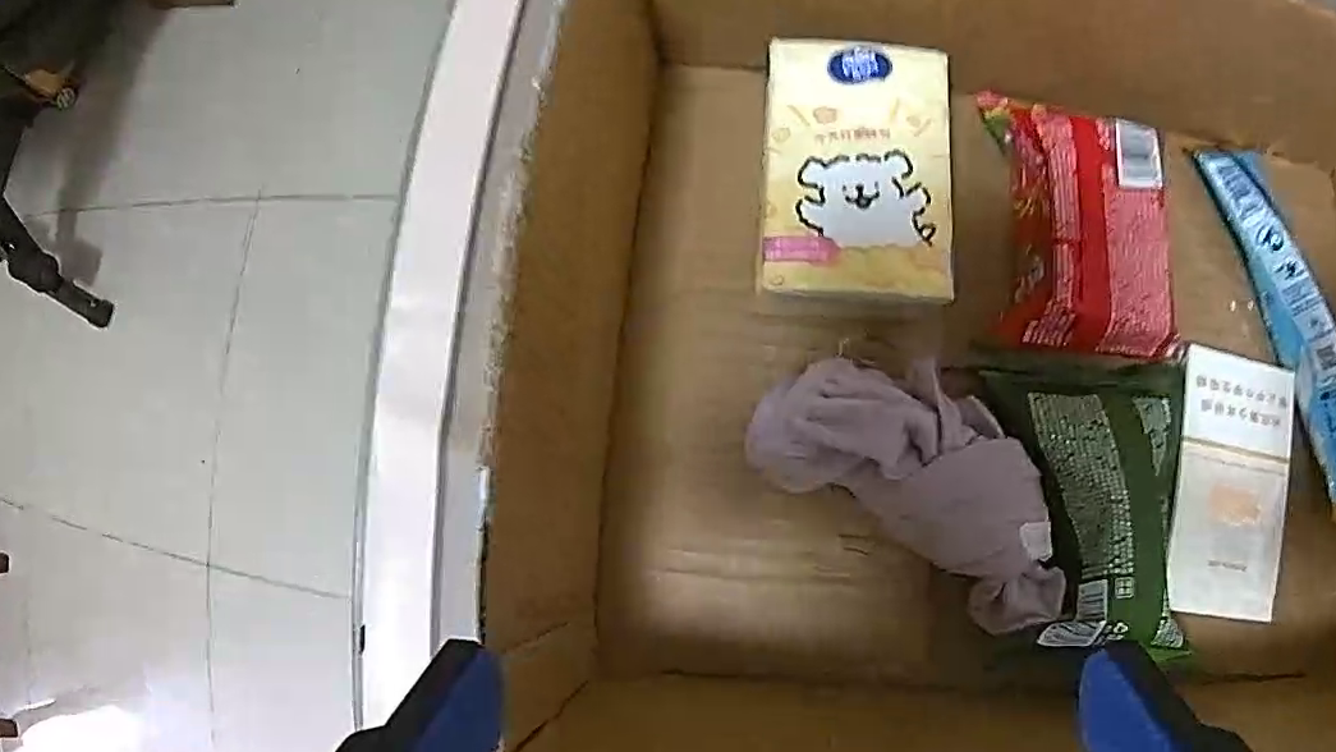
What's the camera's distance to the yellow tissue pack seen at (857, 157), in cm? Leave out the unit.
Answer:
24.0
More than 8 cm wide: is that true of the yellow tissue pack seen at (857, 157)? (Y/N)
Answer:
N.
